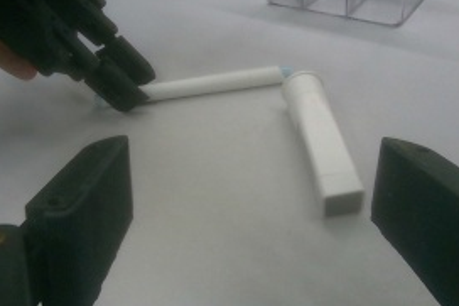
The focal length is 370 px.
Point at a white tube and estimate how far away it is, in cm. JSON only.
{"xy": [340, 188], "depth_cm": 16.7}
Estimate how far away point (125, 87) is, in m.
0.25
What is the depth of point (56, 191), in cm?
7.1
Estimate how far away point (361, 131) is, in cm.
21.6
